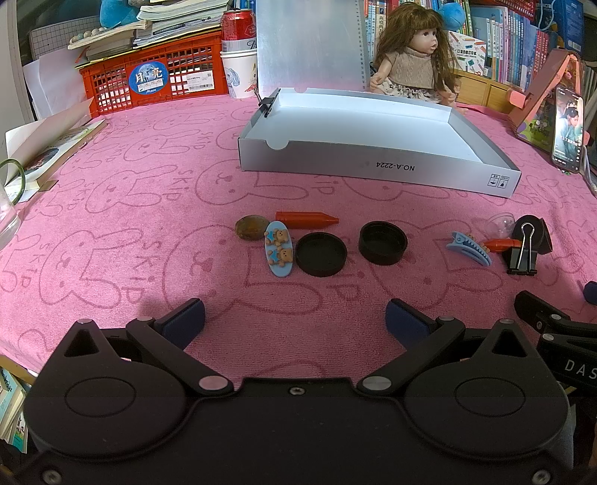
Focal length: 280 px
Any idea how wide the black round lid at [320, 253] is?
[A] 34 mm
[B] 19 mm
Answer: [A] 34 mm
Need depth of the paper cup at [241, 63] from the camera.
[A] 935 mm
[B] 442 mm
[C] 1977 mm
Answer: [B] 442 mm
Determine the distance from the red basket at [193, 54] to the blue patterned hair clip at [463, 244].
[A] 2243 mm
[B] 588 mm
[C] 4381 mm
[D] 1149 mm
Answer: [B] 588 mm
